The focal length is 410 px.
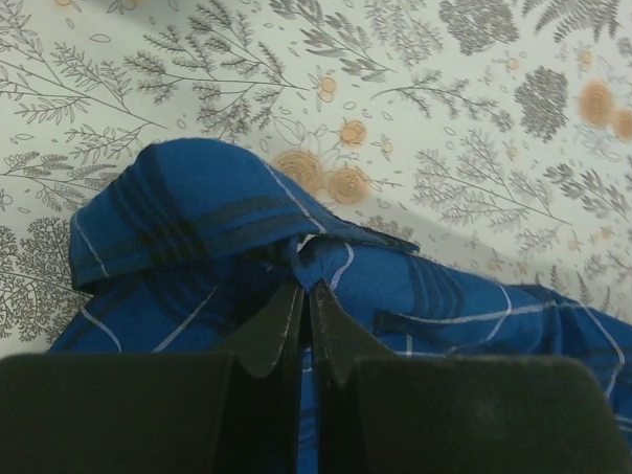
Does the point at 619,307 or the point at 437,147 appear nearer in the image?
the point at 437,147

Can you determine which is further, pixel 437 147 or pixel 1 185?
pixel 437 147

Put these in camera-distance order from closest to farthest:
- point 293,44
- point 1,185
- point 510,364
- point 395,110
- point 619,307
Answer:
1. point 510,364
2. point 1,185
3. point 293,44
4. point 395,110
5. point 619,307

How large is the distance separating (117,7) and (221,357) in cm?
29.0

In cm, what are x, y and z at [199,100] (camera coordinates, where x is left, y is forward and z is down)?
(7.7, 27.0, -9.0)

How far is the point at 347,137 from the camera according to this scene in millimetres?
302

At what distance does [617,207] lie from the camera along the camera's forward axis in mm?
386

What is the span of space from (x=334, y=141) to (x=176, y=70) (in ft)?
0.38

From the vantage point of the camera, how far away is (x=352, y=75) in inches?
11.80

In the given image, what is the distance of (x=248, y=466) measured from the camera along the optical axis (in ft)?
0.14

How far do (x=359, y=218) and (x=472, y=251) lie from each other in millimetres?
105

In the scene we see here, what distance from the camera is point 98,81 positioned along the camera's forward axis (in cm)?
25.1

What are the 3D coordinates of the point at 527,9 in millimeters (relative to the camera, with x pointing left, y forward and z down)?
(-177, 340, -189)

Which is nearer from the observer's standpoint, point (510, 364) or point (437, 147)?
point (510, 364)

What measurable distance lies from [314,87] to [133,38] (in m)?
0.12

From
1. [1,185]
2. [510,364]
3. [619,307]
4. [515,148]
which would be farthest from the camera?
[619,307]

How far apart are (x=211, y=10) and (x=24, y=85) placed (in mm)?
124

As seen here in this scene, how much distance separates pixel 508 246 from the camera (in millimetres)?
352

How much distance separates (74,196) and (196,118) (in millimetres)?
91

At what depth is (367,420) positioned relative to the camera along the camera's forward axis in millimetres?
30

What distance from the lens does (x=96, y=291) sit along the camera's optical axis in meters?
0.24

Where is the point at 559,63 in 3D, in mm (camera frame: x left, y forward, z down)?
(-210, 353, -150)

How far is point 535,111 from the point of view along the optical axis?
350 mm
